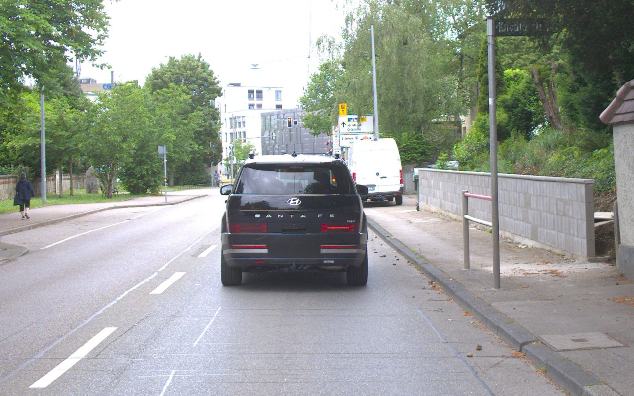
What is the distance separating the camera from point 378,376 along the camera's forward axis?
25.7ft

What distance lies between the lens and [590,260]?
15138 mm

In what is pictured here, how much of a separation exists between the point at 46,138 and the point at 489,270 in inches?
2053

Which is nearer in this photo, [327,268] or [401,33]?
[327,268]

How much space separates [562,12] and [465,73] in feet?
166

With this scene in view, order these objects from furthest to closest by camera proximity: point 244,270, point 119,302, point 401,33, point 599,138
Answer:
point 401,33, point 599,138, point 244,270, point 119,302

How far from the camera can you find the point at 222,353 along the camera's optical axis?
8944mm

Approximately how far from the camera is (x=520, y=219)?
2096 cm

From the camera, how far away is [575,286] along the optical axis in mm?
12413

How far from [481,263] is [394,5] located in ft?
135

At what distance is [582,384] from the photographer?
7.22m

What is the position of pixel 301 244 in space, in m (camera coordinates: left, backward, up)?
(0.16, -13.39, -0.60)

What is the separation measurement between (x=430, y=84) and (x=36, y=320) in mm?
48118

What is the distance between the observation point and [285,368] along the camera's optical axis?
26.8ft

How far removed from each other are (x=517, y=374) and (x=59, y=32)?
114ft

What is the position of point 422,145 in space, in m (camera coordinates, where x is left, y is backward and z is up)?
(-5.60, -59.08, 2.52)

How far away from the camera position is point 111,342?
9.45m

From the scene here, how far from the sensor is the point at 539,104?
32.7 metres

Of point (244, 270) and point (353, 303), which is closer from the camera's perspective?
point (353, 303)

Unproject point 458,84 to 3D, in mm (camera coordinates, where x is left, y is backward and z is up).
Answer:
(-7475, -58762, 5653)

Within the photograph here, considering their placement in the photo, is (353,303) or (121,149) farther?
(121,149)

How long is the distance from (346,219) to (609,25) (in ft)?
12.4

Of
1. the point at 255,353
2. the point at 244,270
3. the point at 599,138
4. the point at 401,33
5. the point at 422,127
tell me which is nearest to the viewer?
the point at 255,353
